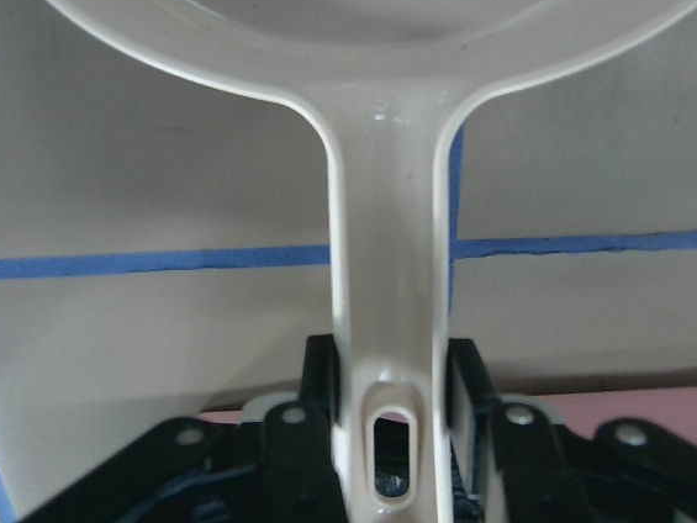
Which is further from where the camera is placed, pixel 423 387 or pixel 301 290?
pixel 301 290

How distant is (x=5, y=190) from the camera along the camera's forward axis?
22.6 cm

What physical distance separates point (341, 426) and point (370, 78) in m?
0.091

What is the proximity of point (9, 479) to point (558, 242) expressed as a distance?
28.5cm

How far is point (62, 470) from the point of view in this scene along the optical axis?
28.0cm

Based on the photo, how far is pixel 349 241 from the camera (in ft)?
0.487

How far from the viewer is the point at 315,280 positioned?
0.253 meters

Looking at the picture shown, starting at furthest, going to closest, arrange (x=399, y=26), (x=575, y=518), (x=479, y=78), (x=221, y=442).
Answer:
(x=399, y=26)
(x=479, y=78)
(x=221, y=442)
(x=575, y=518)

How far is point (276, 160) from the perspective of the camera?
0.231m

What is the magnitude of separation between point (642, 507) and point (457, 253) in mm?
162

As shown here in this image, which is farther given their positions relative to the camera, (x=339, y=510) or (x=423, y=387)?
(x=423, y=387)

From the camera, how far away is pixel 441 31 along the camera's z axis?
0.176 metres

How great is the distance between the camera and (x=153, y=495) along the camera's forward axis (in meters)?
0.089

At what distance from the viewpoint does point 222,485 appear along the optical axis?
99 mm

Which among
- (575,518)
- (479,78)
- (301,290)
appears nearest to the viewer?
(575,518)

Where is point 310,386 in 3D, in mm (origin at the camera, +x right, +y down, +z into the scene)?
(-9, 28, 128)

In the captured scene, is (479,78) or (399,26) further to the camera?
(399,26)

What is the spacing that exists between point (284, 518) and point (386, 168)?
9.1 cm

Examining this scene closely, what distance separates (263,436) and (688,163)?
23.0 centimetres

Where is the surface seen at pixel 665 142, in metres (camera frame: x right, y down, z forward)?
(0.135, -0.051, 0.242)

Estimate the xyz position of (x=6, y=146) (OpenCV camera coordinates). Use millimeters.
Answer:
(-133, -45, 219)

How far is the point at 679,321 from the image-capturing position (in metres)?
0.276

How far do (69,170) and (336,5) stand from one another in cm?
12.6
